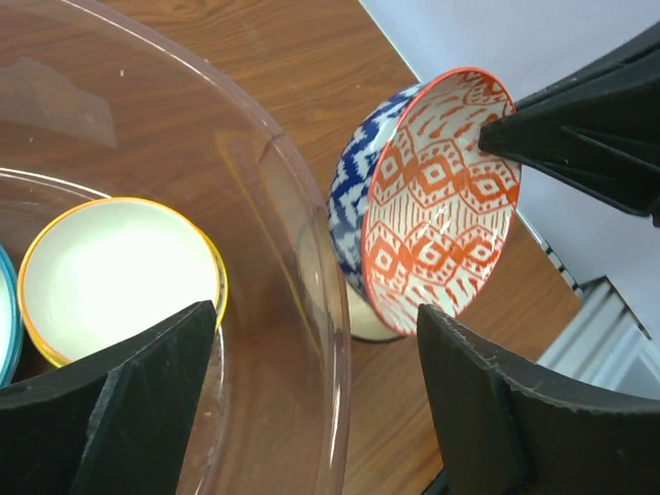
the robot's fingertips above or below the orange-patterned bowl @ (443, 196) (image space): below
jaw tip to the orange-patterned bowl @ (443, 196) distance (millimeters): 106
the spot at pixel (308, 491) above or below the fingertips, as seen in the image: below
